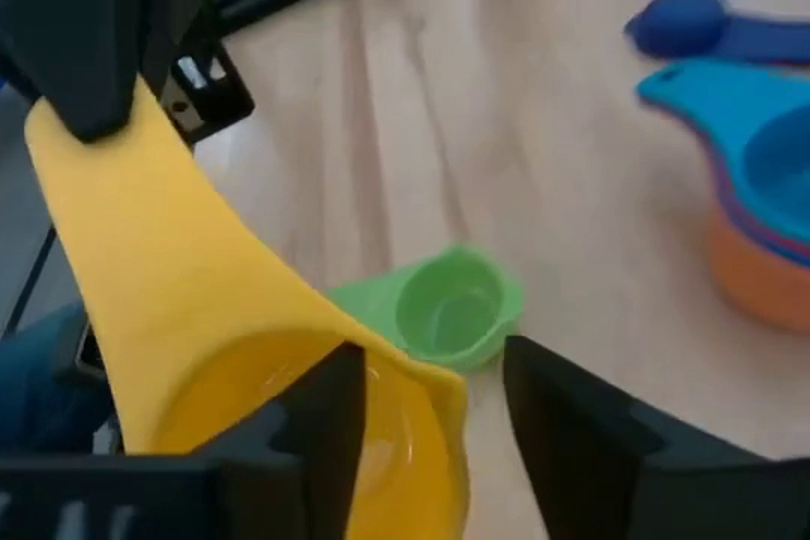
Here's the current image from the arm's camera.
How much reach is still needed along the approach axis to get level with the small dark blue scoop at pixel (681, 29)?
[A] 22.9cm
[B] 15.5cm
A

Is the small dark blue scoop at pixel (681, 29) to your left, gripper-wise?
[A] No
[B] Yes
A

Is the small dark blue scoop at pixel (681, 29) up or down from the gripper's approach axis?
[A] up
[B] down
A

